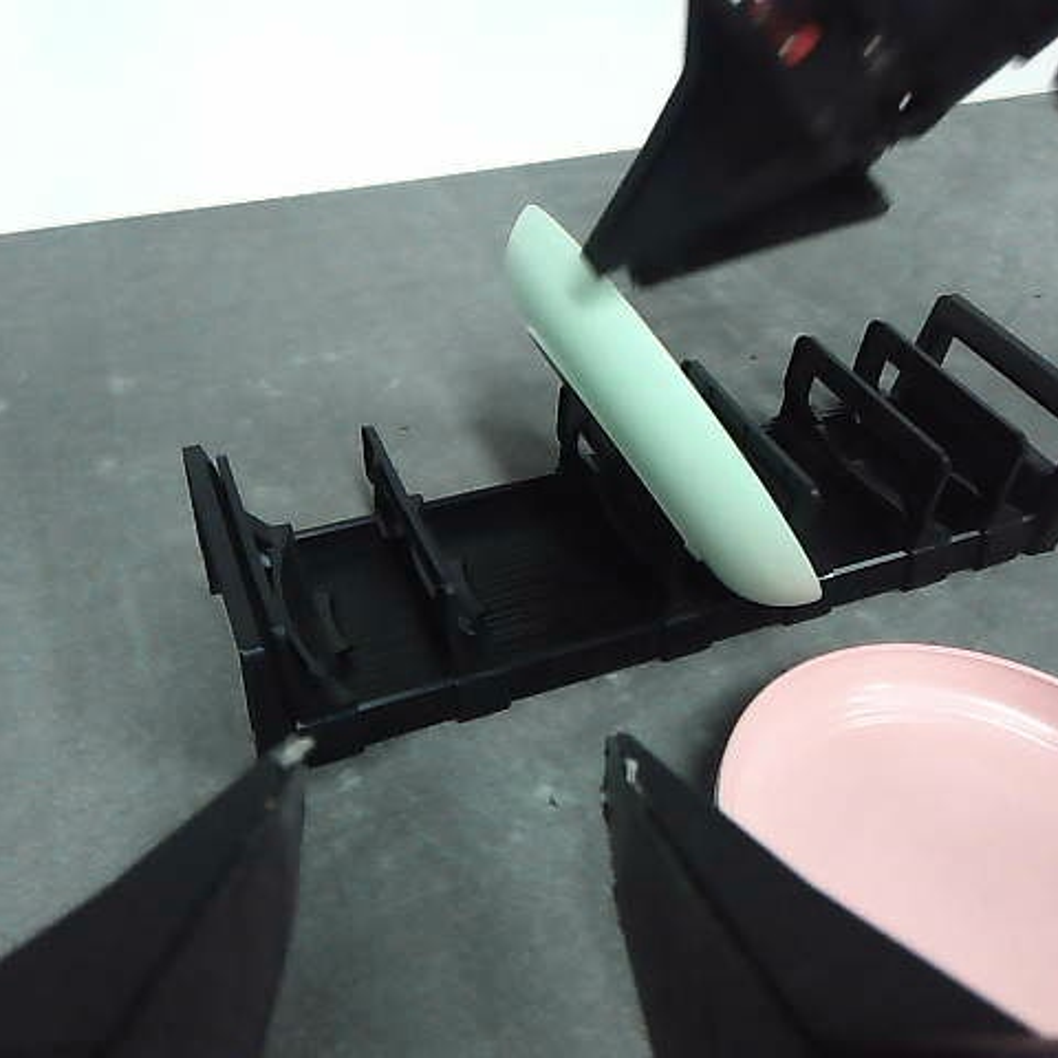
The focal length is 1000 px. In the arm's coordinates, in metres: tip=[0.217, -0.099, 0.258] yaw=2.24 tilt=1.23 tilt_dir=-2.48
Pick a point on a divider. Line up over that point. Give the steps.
Divider: pixel (763, 441)
Spot straight below the gripper: below the image
Error right in the image ≈ 0.136 m
Error up in the image ≈ 0.284 m
Image right, in the arm's axes = (cos(yaw), sin(yaw)) = (cos(2.24), sin(2.24)) = (-0.620, 0.784)
Image up, in the arm's axes = (-sin(yaw), cos(yaw)) = (-0.784, -0.620)
Move = error right × image right + error up × image up = 0.136 × (-0.620, 0.784) + 0.284 × (-0.784, -0.620) = (-0.307, -0.069) m
Target = tip + move = (0.217, -0.099) + (-0.307, -0.069) = (-0.090, -0.168) m
Length of the move = √((-0.307)² + (-0.069)²) = 0.315 m
Already lined up (within 0.02 m)? 0.315 ≥ 0.02, so no
